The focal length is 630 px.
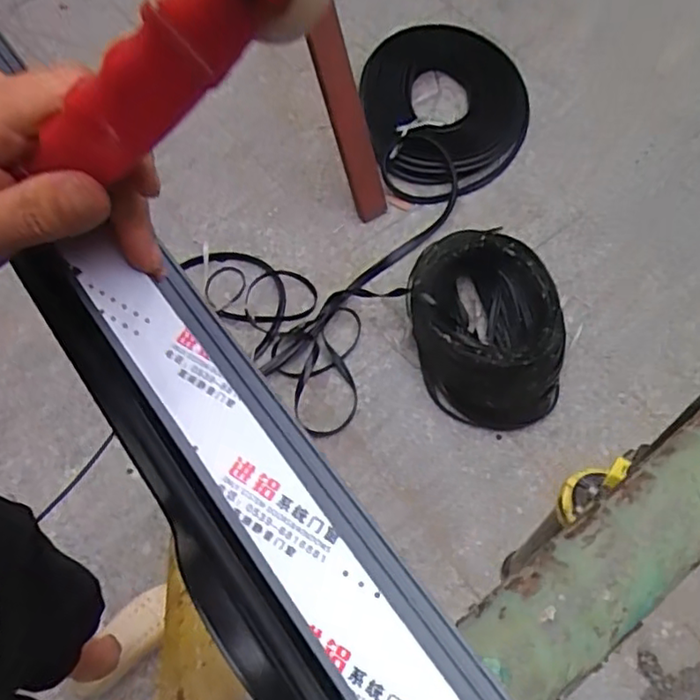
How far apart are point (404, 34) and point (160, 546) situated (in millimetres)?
1511

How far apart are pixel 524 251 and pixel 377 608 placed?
1.374m

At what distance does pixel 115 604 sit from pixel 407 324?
0.871 meters

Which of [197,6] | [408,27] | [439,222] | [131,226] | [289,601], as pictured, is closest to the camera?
[197,6]

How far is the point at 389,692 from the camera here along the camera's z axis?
0.647 feet

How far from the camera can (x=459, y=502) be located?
1377mm

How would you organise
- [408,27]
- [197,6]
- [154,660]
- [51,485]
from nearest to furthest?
[197,6], [154,660], [51,485], [408,27]

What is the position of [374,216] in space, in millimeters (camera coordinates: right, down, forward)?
(66, -366, 1740)

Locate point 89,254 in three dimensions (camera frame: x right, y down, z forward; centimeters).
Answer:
(-11.2, -4.1, 27.3)

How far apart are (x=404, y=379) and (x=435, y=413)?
10.6 cm

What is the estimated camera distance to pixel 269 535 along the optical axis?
8.67 inches

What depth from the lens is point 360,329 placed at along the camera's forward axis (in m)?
1.561

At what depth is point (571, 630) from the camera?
0.275 metres

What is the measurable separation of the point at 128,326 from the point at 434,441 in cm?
122.6

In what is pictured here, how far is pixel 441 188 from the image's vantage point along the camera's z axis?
1678mm

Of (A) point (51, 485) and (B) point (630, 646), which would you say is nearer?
(B) point (630, 646)

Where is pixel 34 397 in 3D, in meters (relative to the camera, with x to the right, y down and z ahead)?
(-0.743, 0.111, 1.496)

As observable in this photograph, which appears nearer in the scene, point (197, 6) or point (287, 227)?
point (197, 6)

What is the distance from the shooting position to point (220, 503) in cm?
22.5

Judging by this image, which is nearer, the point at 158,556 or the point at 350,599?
the point at 350,599

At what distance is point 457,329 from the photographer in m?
1.395

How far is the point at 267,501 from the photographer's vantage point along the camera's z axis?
0.225m

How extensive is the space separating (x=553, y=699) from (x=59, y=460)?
1.410 metres
